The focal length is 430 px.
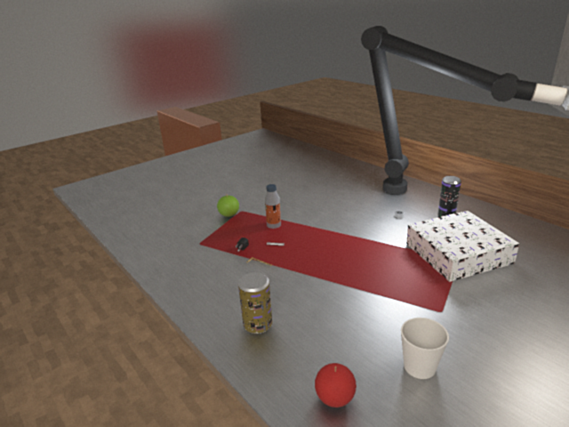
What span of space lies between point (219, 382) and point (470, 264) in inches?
45.14

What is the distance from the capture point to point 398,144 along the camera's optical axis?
1.455m

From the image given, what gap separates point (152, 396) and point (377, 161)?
1.295m

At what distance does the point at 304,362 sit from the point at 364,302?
0.228 meters

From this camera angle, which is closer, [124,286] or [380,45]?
[380,45]

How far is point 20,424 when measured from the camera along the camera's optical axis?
1.630 metres

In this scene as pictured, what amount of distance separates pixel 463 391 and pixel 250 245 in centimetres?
68.0

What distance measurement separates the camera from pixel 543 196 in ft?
4.215

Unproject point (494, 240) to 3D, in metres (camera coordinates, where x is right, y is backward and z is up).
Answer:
(0.539, -1.111, -0.070)

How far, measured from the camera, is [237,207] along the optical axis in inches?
55.45

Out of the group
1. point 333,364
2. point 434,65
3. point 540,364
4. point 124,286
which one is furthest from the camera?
point 124,286

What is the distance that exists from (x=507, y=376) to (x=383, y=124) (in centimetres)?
87.2

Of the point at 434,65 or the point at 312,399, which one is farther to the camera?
the point at 434,65

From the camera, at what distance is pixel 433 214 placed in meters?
1.375

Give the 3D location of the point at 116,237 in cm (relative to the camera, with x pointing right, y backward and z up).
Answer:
(-52.4, -134.7, -7.3)

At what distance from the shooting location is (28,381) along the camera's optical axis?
1.812 metres

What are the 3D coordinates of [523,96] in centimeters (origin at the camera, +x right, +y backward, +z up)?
(64.7, -117.3, 31.7)

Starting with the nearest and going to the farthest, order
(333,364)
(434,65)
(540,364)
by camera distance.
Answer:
(333,364), (540,364), (434,65)

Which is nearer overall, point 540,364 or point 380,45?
point 540,364

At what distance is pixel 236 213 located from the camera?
1.414m

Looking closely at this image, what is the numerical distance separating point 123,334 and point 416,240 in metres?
1.487

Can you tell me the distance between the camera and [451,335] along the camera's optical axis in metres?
0.915

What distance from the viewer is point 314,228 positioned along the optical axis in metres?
1.335
